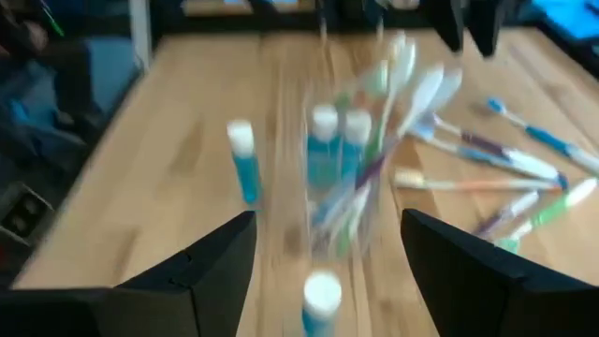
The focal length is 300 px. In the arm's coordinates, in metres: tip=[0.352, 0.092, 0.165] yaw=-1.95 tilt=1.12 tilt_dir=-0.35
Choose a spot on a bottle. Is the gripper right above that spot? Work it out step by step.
Bottle: at (321, 299)
Where the gripper would land: (334, 304)
Offset right in the image ≈ -0.007 m
Offset up in the image ≈ 0.002 m
Image right, in the arm's axes = (cos(yaw), sin(yaw)) = (cos(-1.95), sin(-1.95)) = (-0.370, -0.929)
Image up, in the arm's axes = (-sin(yaw), cos(yaw)) = (0.929, -0.370)
Move = offset right × image right + offset up × image up = -0.007 × (-0.370, -0.929) + 0.002 × (0.929, -0.370) = (0.004, 0.006) m
Target = tip + move = (0.352, 0.092) + (0.004, 0.006) = (0.356, 0.098) m
Length of the move = √(0.004² + 0.006²) = 0.007 m
Lined up (within 0.02 m)? 0.007 < 0.02, so yes
